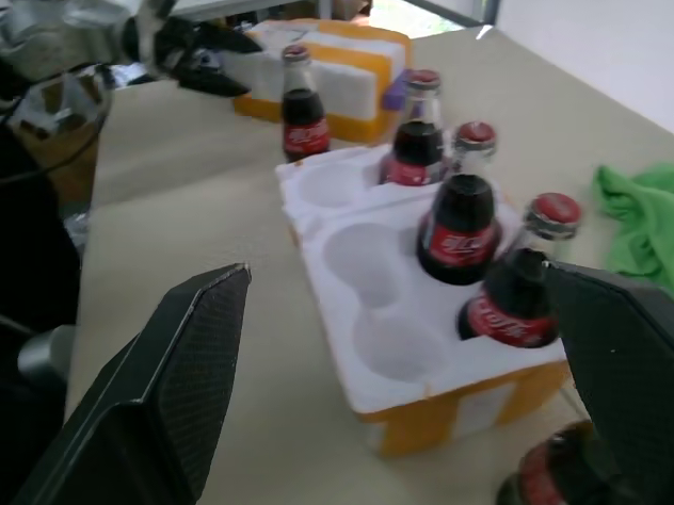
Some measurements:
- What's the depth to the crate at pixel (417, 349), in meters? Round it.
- About 0.28 meters
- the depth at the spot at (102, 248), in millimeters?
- About 471 millimeters
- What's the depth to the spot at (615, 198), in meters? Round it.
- About 0.47 meters
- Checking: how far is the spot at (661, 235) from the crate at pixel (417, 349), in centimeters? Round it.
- About 32 centimeters
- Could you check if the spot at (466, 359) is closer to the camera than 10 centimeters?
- No
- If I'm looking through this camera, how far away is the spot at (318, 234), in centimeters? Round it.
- About 34 centimeters
